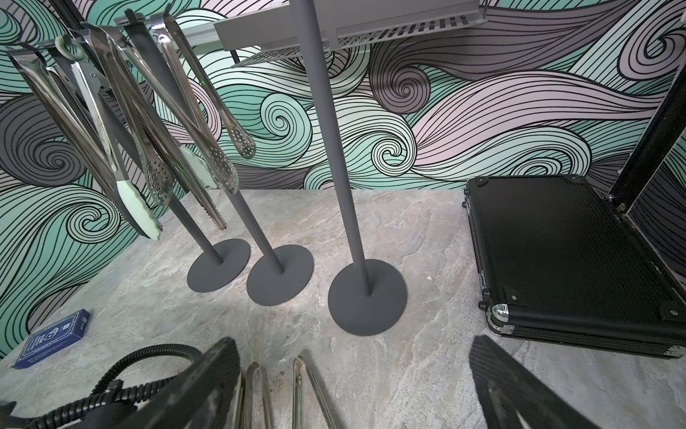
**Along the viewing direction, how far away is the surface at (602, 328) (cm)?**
29.5

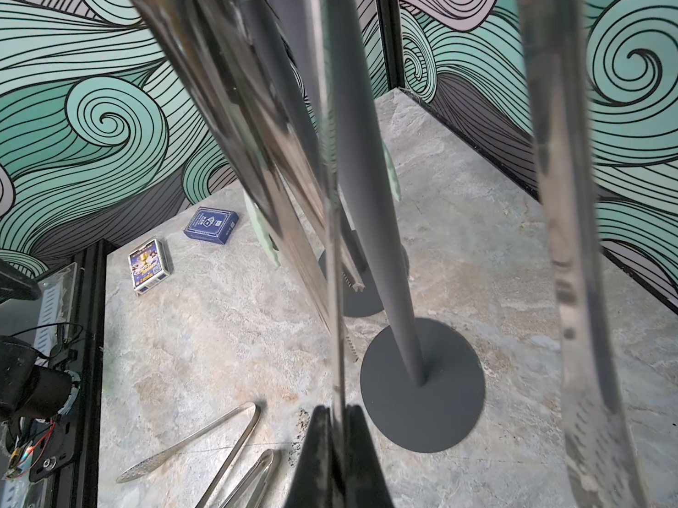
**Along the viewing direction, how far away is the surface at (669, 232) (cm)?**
33.2

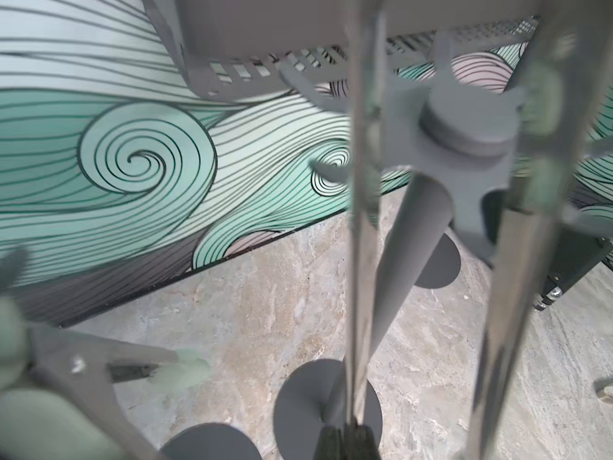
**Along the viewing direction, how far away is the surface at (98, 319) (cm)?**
47.9

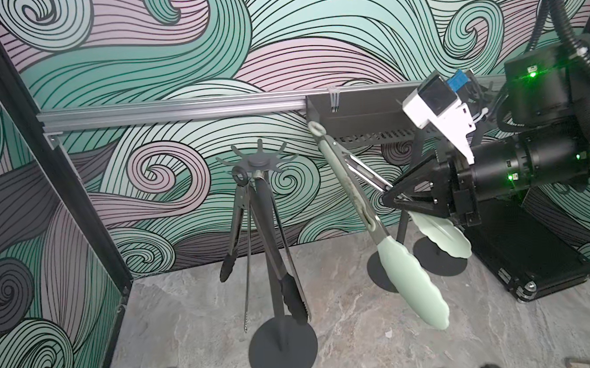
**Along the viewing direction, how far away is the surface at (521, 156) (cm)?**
27.5

